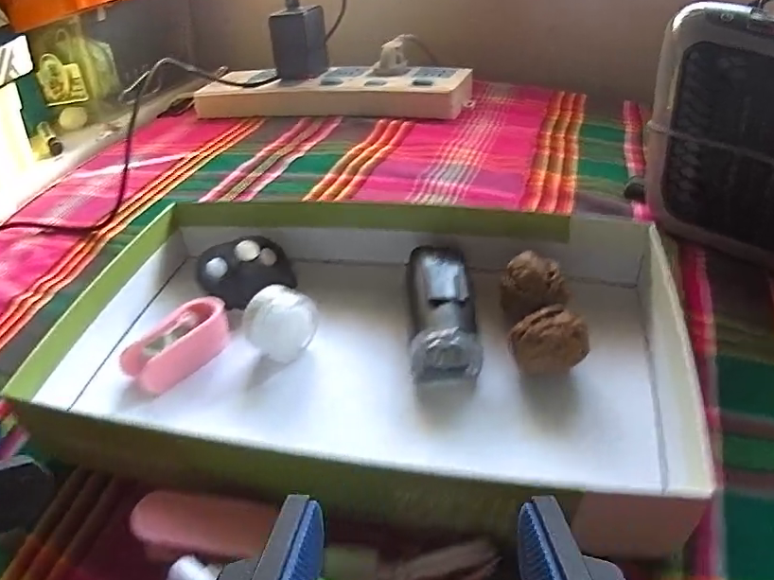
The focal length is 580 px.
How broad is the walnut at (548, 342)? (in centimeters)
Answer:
I'd estimate 2.9 cm.
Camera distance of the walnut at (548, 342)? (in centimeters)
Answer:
Depth: 20.9 cm.
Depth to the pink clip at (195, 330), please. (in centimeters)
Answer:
Maybe 22.6 cm.
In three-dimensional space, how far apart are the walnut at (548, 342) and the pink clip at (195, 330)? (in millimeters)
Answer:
Approximately 139 mm.
